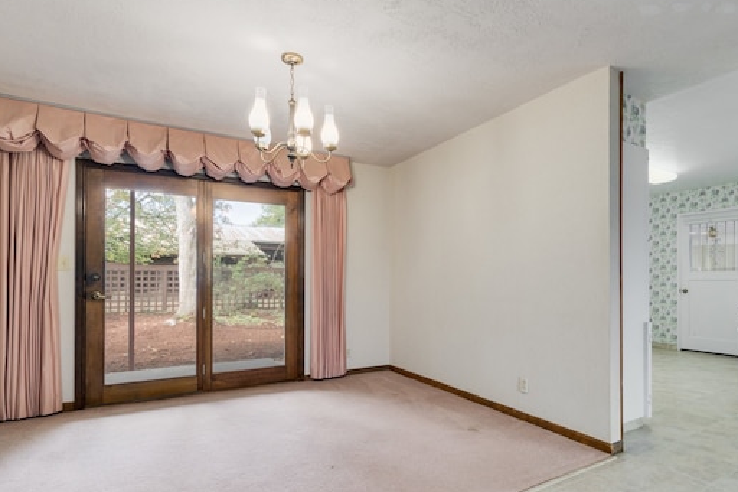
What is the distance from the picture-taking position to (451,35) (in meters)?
2.51

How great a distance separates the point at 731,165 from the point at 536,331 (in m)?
4.27

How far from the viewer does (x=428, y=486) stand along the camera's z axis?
227cm

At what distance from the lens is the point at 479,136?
3970 millimetres

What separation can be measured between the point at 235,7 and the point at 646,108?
3.39 meters

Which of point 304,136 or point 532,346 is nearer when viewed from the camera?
point 304,136

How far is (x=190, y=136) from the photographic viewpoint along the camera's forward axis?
429 cm

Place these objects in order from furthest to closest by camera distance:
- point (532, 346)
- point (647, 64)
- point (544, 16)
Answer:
point (532, 346)
point (647, 64)
point (544, 16)

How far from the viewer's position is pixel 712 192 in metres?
6.30

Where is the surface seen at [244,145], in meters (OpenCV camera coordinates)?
(-1.29, -1.06, 4.56)

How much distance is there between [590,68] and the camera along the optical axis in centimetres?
283

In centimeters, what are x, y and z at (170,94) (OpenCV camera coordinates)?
(-154, -118, 347)

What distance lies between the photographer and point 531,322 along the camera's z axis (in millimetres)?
3289

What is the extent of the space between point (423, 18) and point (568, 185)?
5.24ft

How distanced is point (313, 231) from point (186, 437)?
2.52 meters

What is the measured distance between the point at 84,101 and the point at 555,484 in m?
4.44

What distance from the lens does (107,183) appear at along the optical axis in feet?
13.6

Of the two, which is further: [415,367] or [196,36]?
[415,367]

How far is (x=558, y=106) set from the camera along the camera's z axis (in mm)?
3145

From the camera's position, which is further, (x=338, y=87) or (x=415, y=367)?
(x=415, y=367)

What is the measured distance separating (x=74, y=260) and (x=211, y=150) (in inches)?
61.9

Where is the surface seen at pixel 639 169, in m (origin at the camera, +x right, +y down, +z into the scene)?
(2.15, -0.61, 3.18)

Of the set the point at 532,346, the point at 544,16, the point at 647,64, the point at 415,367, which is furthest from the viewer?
the point at 415,367
